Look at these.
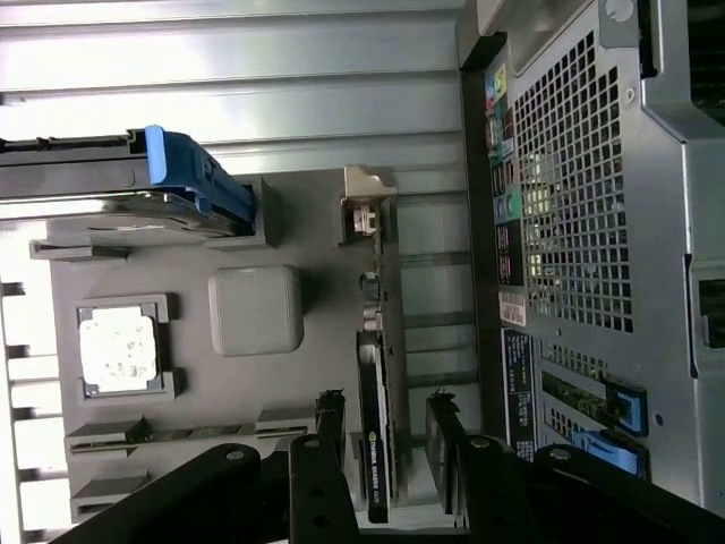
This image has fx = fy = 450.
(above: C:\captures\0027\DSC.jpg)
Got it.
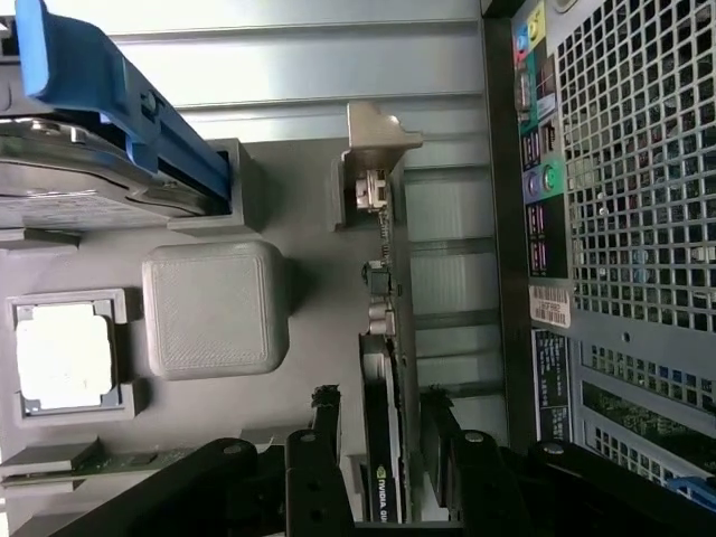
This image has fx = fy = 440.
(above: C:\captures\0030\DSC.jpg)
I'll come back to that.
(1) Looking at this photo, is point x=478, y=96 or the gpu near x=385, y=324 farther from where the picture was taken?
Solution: point x=478, y=96
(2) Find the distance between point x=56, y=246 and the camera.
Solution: roughly 22.0 cm
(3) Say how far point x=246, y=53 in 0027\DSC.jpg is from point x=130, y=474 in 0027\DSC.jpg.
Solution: roughly 27.9 cm
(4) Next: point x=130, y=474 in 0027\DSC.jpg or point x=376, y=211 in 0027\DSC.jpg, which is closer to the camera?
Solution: point x=376, y=211 in 0027\DSC.jpg
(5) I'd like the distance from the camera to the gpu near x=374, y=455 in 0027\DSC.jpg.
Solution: roughly 21.4 cm
